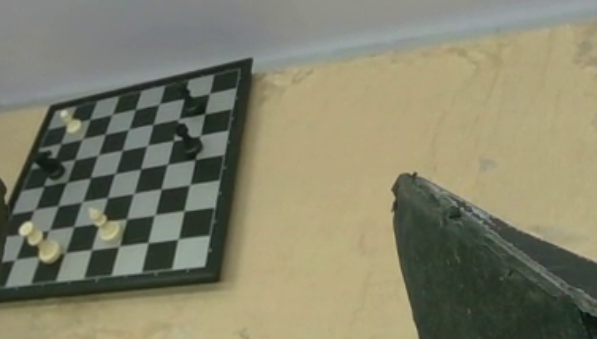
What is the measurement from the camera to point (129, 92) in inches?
35.44

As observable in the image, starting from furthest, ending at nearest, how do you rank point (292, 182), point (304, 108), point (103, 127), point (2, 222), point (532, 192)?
point (103, 127), point (304, 108), point (292, 182), point (532, 192), point (2, 222)

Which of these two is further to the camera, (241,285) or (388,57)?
(388,57)

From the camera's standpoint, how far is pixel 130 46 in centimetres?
91.0

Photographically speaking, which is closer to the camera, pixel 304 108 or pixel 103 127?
pixel 304 108

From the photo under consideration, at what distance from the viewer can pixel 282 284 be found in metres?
0.66

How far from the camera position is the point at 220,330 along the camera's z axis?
644 millimetres

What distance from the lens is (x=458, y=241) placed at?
0.378ft

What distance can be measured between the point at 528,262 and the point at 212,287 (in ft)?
1.96

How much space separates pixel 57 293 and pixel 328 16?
0.44 m

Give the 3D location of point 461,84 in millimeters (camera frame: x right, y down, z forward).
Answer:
(167, -89, 741)

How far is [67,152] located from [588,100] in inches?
23.41

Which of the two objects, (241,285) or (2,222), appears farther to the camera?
(241,285)

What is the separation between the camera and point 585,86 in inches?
27.05

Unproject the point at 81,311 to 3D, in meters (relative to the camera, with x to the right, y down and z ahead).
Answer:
(-0.228, 0.149, 0.711)

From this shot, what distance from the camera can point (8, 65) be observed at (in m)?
0.98

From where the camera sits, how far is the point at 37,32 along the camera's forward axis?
914 millimetres

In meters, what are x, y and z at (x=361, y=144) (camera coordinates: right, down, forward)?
(0.063, -0.027, 0.734)

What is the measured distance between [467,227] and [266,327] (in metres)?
0.54

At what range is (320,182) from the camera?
0.72 metres

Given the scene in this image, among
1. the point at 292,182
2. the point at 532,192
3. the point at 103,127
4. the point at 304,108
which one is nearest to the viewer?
the point at 532,192

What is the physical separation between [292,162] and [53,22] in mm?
405

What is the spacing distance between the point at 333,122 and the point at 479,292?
0.66m
